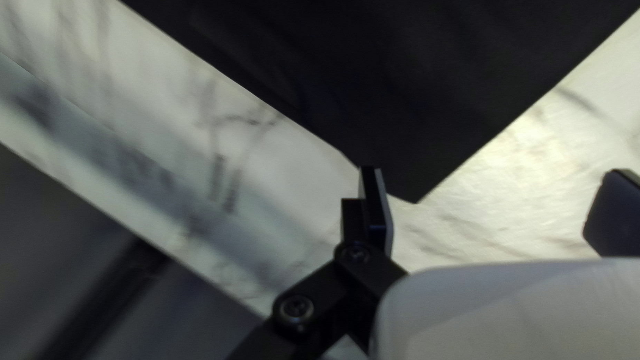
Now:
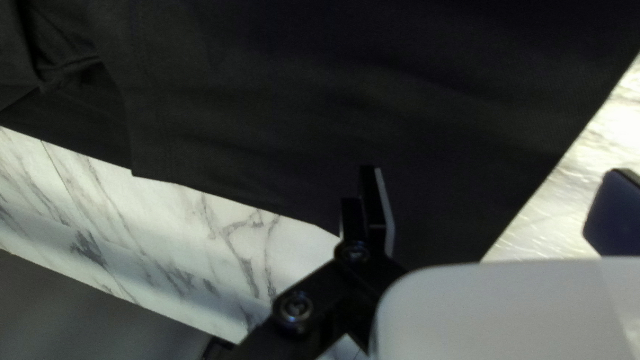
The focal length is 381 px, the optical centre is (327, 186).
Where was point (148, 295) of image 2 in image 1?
[85, 176]
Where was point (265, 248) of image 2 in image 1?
[248, 148]
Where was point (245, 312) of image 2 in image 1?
[192, 213]
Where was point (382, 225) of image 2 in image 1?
on the gripper
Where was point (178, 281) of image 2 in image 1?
[132, 166]
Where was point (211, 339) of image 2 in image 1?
[138, 240]
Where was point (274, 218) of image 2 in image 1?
[273, 120]
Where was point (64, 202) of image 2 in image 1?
[41, 42]
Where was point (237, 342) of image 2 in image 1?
[162, 248]
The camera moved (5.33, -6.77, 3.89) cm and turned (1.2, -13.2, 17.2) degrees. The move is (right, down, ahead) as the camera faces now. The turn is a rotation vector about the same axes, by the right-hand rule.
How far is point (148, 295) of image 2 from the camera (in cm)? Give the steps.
Same point in image 1: (85, 176)
Lens distortion: small
Without the rotation = (85, 176) rotated by (-1.2, 13.2, -17.2) degrees = (201, 237)
Shift in y = 237 − 295 = -58 px
Pixels from centre = 237 − 186 = 51 px
Depth = (focal length × move down − pixels from centre × move ahead) ÷ shift = (381 × (-6.77) − 51 × 3.89) ÷ (-58) = (-2579.37 − 198.39) ÷ (-58) = -2777.76 ÷ (-58) = 47.9 cm
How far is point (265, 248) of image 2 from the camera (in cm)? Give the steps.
Same point in image 1: (248, 148)
Lens distortion: small
Without the rotation = (248, 148) rotated by (-1.2, 13.2, -17.2) degrees = (329, 168)
Shift in y = 168 − 248 = -80 px
Pixels from centre = 168 − 186 = -18 px
Depth = (focal length × move down − pixels from centre × move ahead) ÷ shift = (381 × (-6.77) − (-18) × 3.89) ÷ (-80) = (-2579.37 − (-70.02)) ÷ (-80) = -2509.35 ÷ (-80) = 31.4 cm
